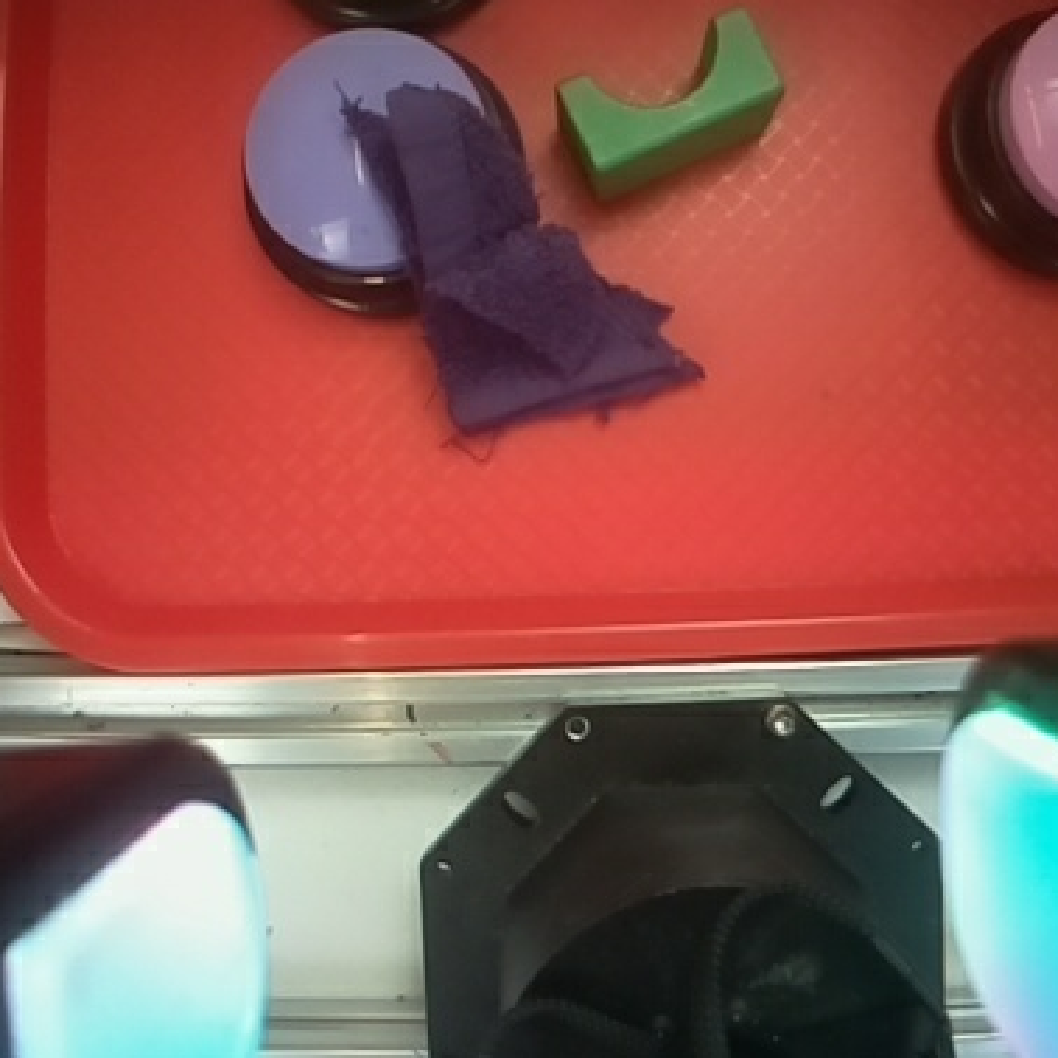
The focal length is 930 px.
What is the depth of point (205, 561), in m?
0.287
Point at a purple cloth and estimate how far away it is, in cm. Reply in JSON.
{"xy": [533, 337], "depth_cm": 26.4}
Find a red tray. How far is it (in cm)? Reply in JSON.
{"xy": [933, 449], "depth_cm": 28.9}
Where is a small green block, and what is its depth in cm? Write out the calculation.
Pixel: (628, 146)
Opposite edges: (571, 147), (770, 63)
Size in pixels = sqrt((770 - 571)^2 + (147 - 63)^2) = 216 px
True size ≈ 6.4 cm
Distance from the camera = focal length * true size / size in pixels = 930 * 6.4 / 216 = 27.6 cm
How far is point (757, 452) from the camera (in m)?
0.288
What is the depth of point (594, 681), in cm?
28.4
